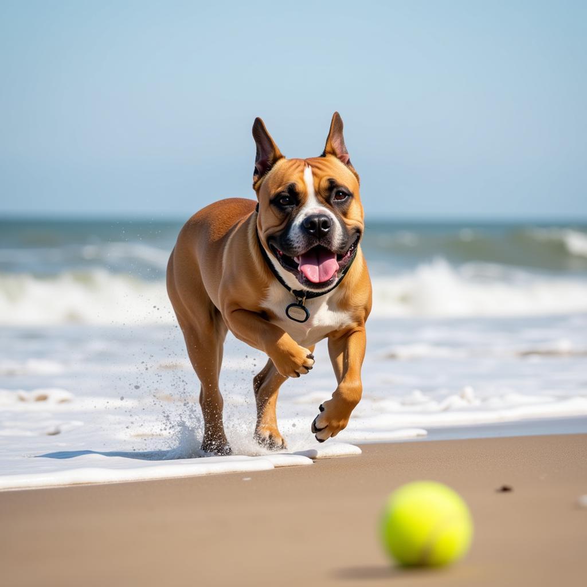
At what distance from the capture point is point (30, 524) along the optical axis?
3.32 metres

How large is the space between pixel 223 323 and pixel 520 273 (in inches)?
730

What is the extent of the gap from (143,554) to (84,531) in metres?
0.43

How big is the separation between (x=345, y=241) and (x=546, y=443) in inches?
60.5

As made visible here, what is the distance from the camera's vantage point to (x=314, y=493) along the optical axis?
366 cm

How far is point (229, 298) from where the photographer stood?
5.12m

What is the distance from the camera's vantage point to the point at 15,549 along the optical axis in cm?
299

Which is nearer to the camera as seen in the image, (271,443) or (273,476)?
(273,476)

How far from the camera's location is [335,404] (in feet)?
14.9

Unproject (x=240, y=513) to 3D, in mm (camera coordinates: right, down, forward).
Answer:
(-188, 778, 3322)

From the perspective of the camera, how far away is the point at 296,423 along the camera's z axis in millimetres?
6457

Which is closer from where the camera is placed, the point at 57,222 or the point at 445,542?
the point at 445,542

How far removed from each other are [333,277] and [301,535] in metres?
2.02

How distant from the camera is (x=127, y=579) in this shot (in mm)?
2578

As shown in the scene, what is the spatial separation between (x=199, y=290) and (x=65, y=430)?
4.71 ft

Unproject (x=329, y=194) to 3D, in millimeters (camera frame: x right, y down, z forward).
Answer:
(185, -510, 4844)

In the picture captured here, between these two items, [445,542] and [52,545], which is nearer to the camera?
[445,542]

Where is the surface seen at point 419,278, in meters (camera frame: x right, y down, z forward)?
(2.70, -0.31, 20.08)

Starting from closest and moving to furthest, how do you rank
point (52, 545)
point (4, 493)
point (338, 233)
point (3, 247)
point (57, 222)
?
point (52, 545), point (4, 493), point (338, 233), point (3, 247), point (57, 222)

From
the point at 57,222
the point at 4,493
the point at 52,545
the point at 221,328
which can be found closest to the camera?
the point at 52,545

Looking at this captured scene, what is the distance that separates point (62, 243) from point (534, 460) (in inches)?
969

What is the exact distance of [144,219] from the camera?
6675cm

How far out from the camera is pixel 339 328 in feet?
16.5
